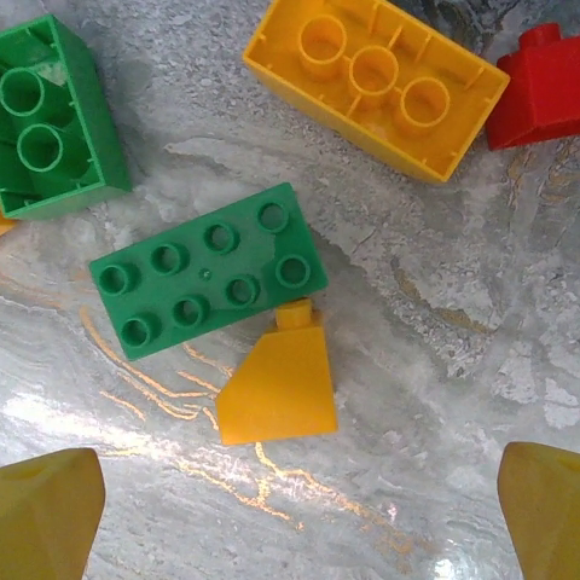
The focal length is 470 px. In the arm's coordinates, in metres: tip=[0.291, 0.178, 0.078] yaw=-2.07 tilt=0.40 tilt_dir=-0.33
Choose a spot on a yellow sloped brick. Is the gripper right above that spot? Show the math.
Yellow sloped brick: pixel (276, 387)
Going straight down, the gripper lands at: (309, 418)
Error right in the image ≈ -0.009 m
Error up in the image ≈ 0.008 m
Image right, in the arm's axes = (cos(yaw), sin(yaw)) = (cos(-2.07), sin(-2.07)) = (-0.479, -0.878)
Image up, in the arm's axes = (-sin(yaw), cos(yaw)) = (0.878, -0.479)
Move = error right · image right + error up · image up = -0.009 · (-0.479, -0.878) + 0.008 · (0.878, -0.479) = (0.011, 0.004) m
Goal = tip + move = (0.291, 0.178) + (0.011, 0.004) = (0.302, 0.182) m
Length of the move = √(0.011² + 0.004²) = 0.012 m
Lined up (within 0.02 m)? 0.012 < 0.02, so yes
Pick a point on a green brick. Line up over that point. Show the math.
Green brick: pixel (210, 272)
Going straight down, the gripper lands at: (309, 418)
Error right in the image ≈ -0.028 m
Error up in the image ≈ 0.038 m
Image right, in the arm's axes = (cos(yaw), sin(yaw)) = (cos(-2.07), sin(-2.07)) = (-0.479, -0.878)
Image up, in the arm's axes = (-sin(yaw), cos(yaw)) = (0.878, -0.479)
Move = error right · image right + error up · image up = -0.028 · (-0.479, -0.878) + 0.038 · (0.878, -0.479) = (0.047, 0.006) m
Goal = tip + move = (0.291, 0.178) + (0.047, 0.006) = (0.338, 0.184) m
Length of the move = √(0.047² + 0.006²) = 0.047 m
Lined up before the move (within 0.02 m)? 0.047 ≥ 0.02, so no
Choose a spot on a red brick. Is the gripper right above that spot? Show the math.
Red brick: pixel (579, 79)
Going straight down, the gripper lands at: (309, 418)
Error right in the image ≈ 0.066 m
Error up in the image ≈ 0.083 m
Image right, in the arm's axes = (cos(yaw), sin(yaw)) = (cos(-2.07), sin(-2.07)) = (-0.479, -0.878)
Image up, in the arm's axes = (-sin(yaw), cos(yaw)) = (0.878, -0.479)
Move = error right · image right + error up · image up = 0.066 · (-0.479, -0.878) + 0.083 · (0.878, -0.479) = (0.041, -0.098) m
Goal = tip + move = (0.291, 0.178) + (0.041, -0.098) = (0.332, 0.080) m
Length of the move = √(0.041² + (-0.098)²) = 0.106 m
Lined up (within 0.02 m)? 0.106 ≥ 0.02, so no
